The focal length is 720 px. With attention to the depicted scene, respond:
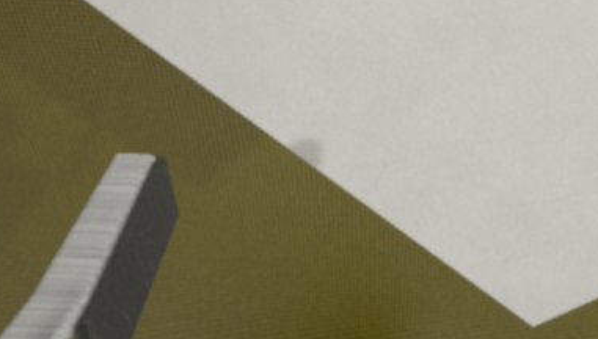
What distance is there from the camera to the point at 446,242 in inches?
13.45

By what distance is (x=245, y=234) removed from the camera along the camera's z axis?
74.64 inches

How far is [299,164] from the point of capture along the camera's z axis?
1682 mm

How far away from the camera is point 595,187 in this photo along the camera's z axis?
30.0cm

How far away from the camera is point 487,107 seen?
0.279 m

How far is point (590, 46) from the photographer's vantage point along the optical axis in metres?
0.250

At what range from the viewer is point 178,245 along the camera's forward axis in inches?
77.53

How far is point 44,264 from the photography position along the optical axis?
83.27 inches

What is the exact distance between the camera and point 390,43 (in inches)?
10.45
